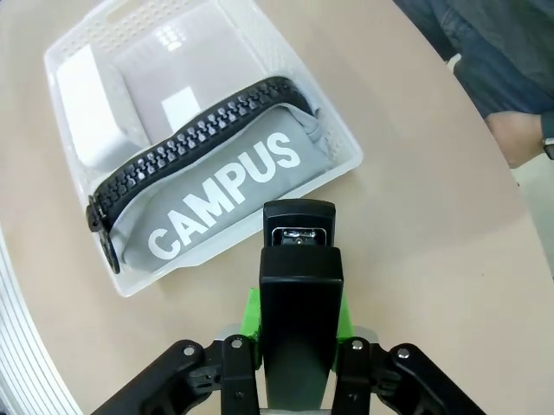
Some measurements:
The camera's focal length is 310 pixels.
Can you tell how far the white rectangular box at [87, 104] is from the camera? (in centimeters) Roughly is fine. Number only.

24

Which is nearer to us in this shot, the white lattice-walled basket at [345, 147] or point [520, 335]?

white lattice-walled basket at [345, 147]

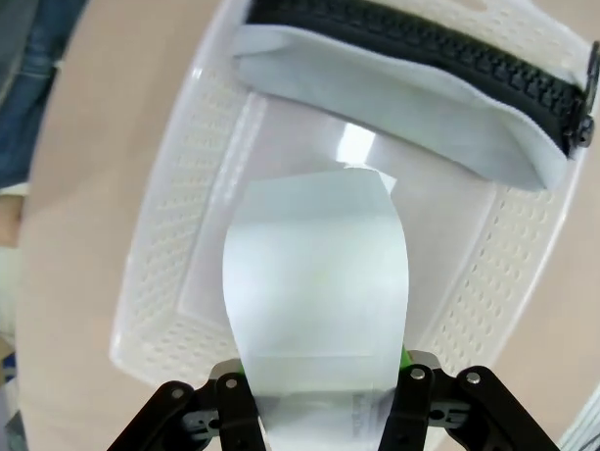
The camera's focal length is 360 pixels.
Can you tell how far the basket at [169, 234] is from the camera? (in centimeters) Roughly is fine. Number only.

21

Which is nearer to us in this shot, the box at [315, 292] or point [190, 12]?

box at [315, 292]

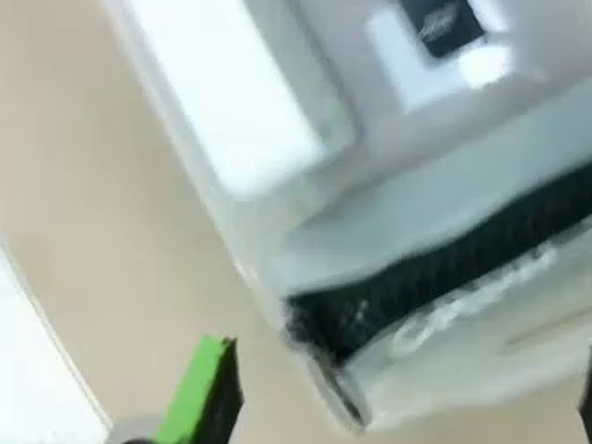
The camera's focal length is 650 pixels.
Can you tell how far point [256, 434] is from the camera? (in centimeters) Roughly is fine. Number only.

41

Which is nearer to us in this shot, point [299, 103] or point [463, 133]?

point [299, 103]

